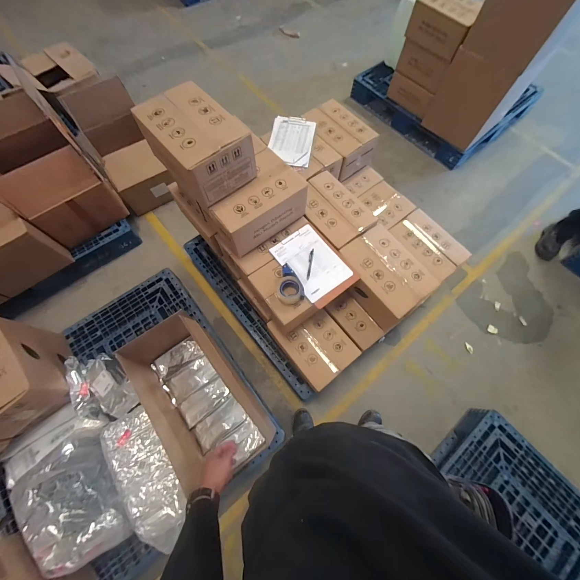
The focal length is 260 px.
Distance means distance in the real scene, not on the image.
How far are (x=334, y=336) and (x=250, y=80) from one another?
2.374 meters

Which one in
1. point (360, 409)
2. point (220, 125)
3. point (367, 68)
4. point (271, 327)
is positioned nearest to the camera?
point (220, 125)

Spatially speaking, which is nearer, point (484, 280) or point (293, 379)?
point (293, 379)

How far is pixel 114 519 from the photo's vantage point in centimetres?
84.9

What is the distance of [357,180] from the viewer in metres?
1.451

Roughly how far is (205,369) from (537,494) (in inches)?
57.42

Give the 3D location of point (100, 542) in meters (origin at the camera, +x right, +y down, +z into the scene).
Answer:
(-0.595, 0.795, 0.825)

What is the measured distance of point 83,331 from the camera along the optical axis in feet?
4.203

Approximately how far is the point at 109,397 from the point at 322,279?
98.0cm

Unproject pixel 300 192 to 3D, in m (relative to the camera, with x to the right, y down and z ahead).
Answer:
(0.040, -0.377, 1.009)

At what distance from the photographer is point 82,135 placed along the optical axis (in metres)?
1.536

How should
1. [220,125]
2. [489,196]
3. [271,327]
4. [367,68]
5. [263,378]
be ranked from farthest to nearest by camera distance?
1. [367,68]
2. [489,196]
3. [263,378]
4. [271,327]
5. [220,125]

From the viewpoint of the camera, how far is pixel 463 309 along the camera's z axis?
60.06 inches

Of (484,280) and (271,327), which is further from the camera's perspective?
(484,280)

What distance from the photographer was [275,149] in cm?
128.1

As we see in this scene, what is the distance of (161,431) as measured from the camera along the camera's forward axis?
880mm

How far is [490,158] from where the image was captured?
1870 millimetres

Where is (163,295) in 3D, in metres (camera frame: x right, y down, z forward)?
(-0.669, 0.030, 1.387)

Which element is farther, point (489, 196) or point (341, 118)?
point (489, 196)

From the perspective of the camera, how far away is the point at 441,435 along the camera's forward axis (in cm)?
124.3

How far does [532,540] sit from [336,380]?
0.909 meters

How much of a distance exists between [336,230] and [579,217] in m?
1.555

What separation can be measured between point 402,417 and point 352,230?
36.97 inches
